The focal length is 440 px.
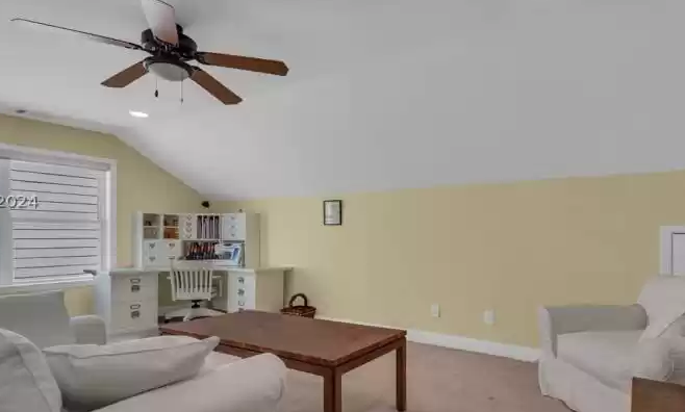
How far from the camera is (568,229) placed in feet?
12.0

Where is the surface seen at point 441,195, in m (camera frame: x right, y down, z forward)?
(1.01, -0.11, 4.34)

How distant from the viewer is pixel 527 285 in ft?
12.6

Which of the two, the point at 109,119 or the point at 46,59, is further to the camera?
the point at 109,119

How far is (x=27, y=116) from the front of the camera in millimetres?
4657

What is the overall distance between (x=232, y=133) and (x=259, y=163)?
0.52 meters

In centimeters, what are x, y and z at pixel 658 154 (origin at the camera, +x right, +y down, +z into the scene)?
(237, -39, 313)

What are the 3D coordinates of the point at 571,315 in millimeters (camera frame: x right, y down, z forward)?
(1548, 742, 2869)

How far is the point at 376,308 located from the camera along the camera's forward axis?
4801mm

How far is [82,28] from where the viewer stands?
2651mm

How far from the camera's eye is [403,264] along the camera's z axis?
459cm

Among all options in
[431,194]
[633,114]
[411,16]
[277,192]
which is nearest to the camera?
[411,16]

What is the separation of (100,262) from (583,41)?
5.42 m

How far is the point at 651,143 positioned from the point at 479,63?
4.71 feet

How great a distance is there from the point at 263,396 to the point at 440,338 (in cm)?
307

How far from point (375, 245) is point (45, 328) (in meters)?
3.05

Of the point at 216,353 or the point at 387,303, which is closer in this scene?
the point at 216,353

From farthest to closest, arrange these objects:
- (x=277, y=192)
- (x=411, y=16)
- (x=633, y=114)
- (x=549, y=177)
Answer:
(x=277, y=192) > (x=549, y=177) > (x=633, y=114) > (x=411, y=16)

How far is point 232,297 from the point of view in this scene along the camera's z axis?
5611 mm

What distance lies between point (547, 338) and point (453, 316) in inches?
53.7

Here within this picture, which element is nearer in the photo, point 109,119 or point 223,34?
point 223,34

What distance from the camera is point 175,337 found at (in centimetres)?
158

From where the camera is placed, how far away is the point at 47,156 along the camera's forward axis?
491 centimetres
